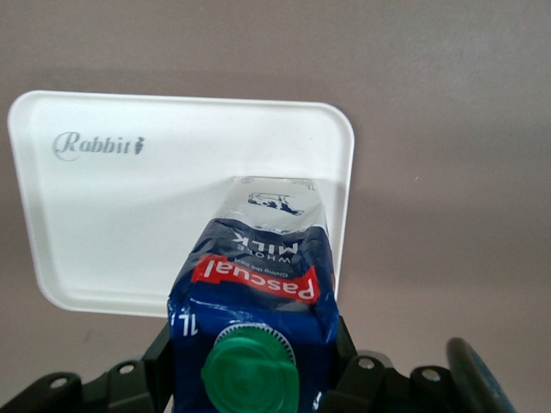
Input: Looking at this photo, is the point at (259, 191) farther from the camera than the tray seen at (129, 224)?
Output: Nope.
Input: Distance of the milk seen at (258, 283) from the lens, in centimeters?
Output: 13.9
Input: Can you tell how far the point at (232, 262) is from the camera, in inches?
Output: 6.0
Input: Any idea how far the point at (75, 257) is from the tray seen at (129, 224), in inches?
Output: 2.9
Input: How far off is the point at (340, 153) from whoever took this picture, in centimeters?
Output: 29.5
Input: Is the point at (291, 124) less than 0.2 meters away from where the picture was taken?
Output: Nope.
